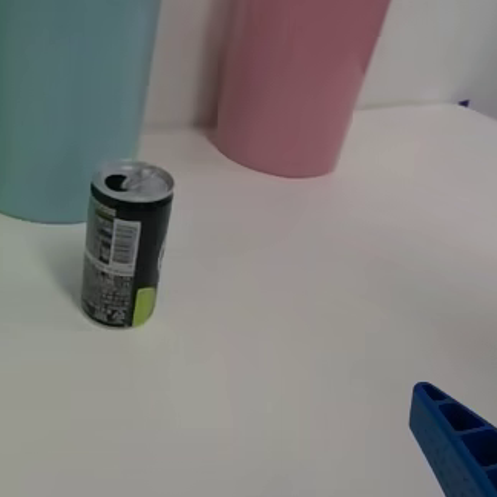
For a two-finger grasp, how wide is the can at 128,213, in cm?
4.9

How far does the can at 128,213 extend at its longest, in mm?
112

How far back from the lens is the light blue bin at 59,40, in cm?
42.7

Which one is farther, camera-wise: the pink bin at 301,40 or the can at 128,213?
pink bin

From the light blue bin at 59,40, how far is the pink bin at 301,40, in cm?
26.3

